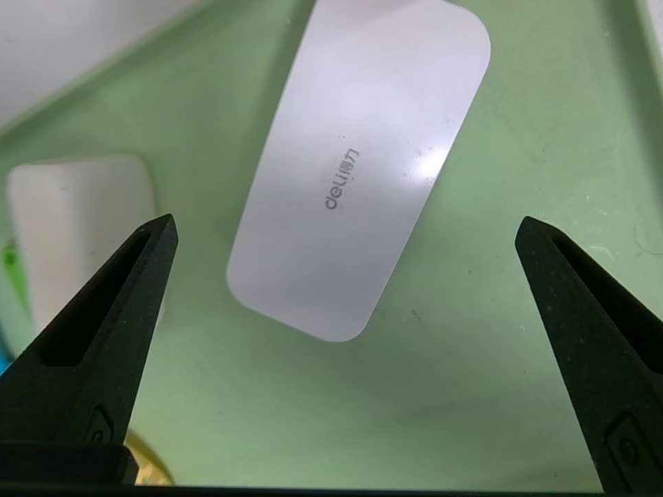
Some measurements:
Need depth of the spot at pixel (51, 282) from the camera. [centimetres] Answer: 15.7 centimetres
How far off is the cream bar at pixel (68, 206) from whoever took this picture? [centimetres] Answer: 15.0 centimetres
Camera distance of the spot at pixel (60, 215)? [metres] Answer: 0.150 metres
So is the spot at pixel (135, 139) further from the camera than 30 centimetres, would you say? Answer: No
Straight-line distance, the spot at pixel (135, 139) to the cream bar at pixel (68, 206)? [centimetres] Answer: 7.3 centimetres
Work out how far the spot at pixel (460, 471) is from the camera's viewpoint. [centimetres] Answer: 22.6 centimetres
